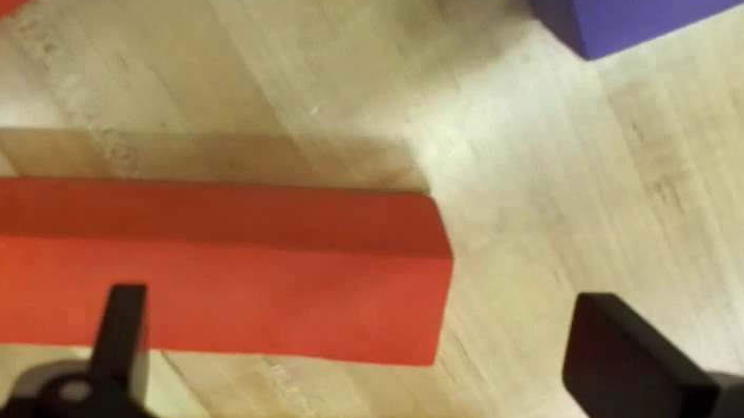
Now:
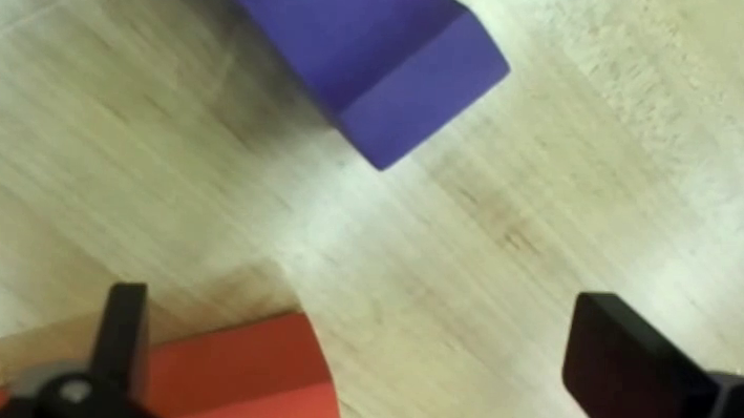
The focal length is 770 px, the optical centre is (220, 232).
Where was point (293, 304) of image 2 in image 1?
[424, 186]
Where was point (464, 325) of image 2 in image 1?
[581, 260]
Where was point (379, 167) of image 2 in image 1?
[582, 57]
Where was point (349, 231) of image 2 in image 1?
[508, 130]
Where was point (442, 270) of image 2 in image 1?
[582, 198]
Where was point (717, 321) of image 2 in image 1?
out of view
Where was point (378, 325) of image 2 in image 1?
[498, 233]
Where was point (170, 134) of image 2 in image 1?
out of view
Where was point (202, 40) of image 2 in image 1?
out of view
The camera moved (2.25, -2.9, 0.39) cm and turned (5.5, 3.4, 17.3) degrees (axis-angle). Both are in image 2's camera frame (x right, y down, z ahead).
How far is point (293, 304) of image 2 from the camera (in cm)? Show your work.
Match in image 1: (424, 186)
Lens distortion: small
Corrected for the turn = (424, 186) rotated by (-5.5, -3.4, -17.3) degrees = (364, 208)
Disparity in y = 208 - 304 = -96 px
Pixels from centre = 208 - 232 = -24 px
Depth = (focal length × move down - pixels from centre × move ahead) / disparity = (770 × (-2.9) - (-24) × 0.39) / (-96) = (-2233 - (-9.36)) / (-96) = -2223.64 / (-96) = 23.2 cm
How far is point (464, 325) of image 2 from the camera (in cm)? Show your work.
Match in image 1: (581, 260)
Lens distortion: small
Corrected for the turn = (581, 260) rotated by (-5.5, -3.4, -17.3) degrees = (531, 232)
Disparity in y = 232 - 325 = -93 px
Pixels from centre = 232 - 232 = 0 px
Depth = (focal length × move down - pixels from centre × move ahead) / disparity = (770 × (-2.9) - 0 × 0.39) / (-93) = (-2233 - 0) / (-93) = -2233 / (-93) = 24.0 cm
